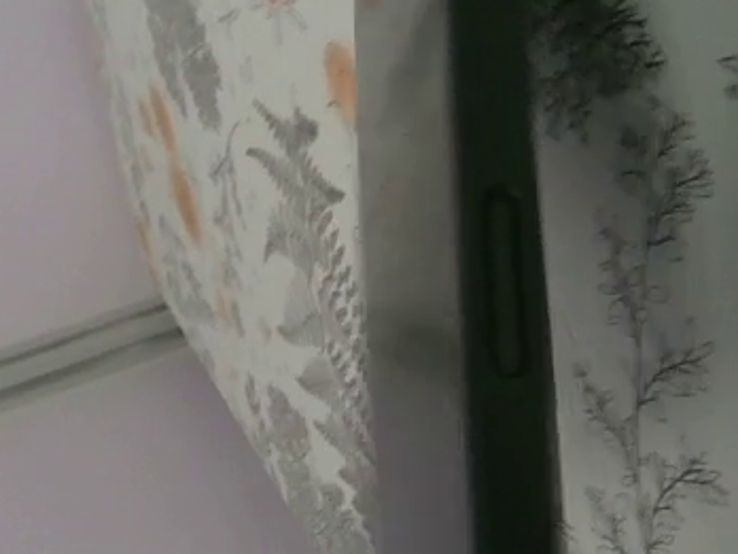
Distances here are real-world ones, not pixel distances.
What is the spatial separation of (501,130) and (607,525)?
0.349 feet

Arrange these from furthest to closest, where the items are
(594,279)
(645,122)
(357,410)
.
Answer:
(357,410)
(594,279)
(645,122)

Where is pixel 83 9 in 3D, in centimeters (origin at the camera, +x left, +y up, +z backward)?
(16.4, 15.4, -51.7)

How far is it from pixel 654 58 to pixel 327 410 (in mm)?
214

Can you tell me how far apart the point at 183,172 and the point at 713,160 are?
313 millimetres

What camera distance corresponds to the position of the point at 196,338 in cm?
51.4

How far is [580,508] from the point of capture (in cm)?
18.2

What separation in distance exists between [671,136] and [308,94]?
5.12 inches

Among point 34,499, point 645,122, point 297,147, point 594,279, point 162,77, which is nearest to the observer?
point 645,122

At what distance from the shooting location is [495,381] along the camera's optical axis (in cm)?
8.5

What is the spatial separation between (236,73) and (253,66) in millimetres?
18

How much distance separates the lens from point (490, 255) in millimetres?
89

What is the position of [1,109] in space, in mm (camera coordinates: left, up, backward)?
(216, 99, -521)

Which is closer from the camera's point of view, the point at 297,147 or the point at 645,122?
the point at 645,122

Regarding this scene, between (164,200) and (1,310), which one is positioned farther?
(1,310)

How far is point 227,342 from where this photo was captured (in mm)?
434

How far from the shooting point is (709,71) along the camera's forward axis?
4.68 inches

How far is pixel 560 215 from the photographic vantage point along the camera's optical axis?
15.7cm

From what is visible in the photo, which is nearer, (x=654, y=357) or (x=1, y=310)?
(x=654, y=357)

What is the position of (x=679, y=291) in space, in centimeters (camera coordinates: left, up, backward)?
(-4.4, -0.2, -13.6)

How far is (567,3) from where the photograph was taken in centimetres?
13.8

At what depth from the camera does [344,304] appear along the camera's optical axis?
26.8 centimetres

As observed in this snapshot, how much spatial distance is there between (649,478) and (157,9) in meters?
0.274
